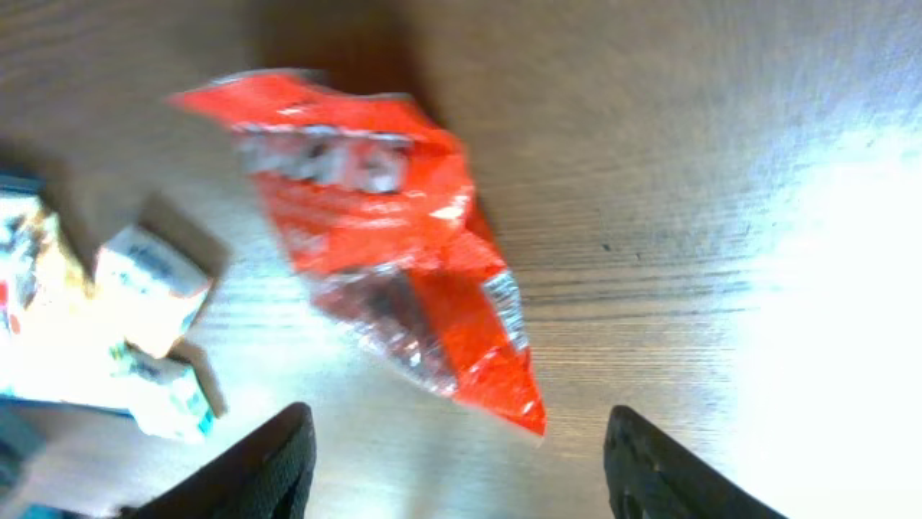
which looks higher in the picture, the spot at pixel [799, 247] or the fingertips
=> The spot at pixel [799, 247] is higher in the picture.
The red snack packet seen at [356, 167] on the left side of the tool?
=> yes
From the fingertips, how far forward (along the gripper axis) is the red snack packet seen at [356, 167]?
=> Looks like 7.4 centimetres.
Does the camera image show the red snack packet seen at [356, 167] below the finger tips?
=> No.
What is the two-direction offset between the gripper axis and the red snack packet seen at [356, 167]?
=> Shift 3.2 centimetres to the left and 3.5 centimetres up.
